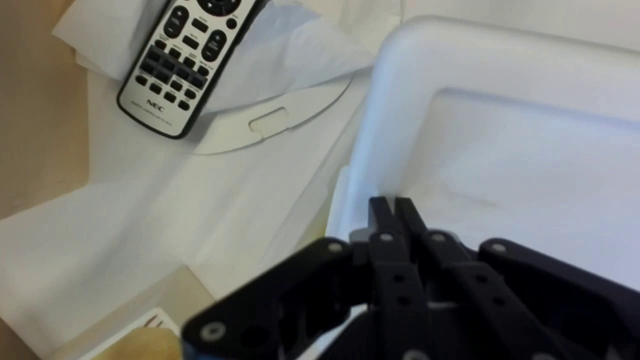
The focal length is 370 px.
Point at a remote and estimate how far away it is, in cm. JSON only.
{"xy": [201, 28], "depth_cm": 23.7}
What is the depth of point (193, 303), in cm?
26.6
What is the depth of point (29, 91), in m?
0.203
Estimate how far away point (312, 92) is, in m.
0.268
